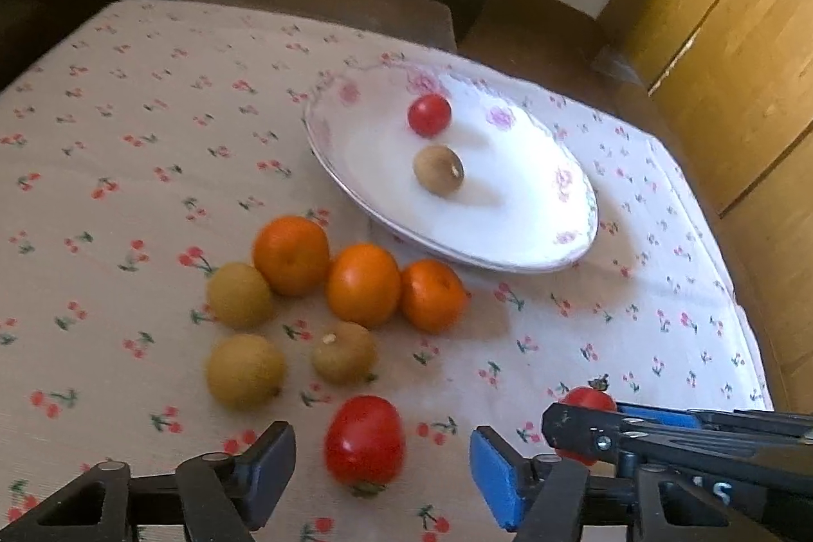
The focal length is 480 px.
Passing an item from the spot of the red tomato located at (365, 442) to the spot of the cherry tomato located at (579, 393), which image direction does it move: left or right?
right
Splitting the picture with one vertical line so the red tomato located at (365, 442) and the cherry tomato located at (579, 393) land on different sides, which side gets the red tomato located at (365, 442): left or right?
left
